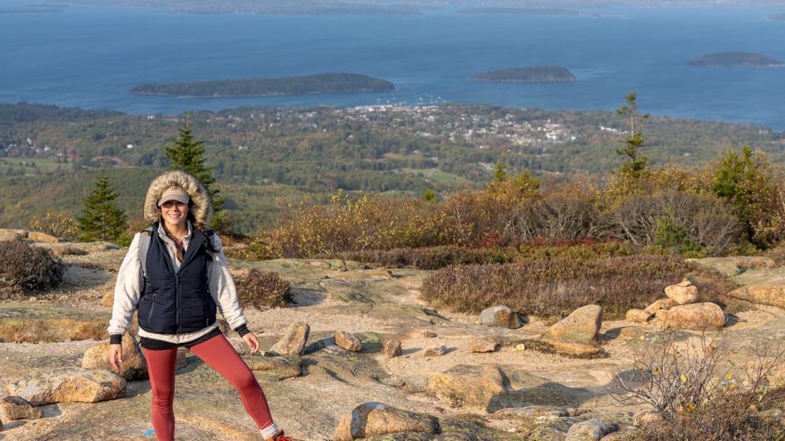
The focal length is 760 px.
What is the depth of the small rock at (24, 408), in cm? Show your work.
Edges: (1, 414), (43, 411)
Physical size ≈ 37.8 cm
Apparent size = √((43 − 1)² + (414 − 411)²) = 42 px
Distance from the camera = focal length × physical size / apparent size = 760 × 37.8 / 42 = 684.0 cm
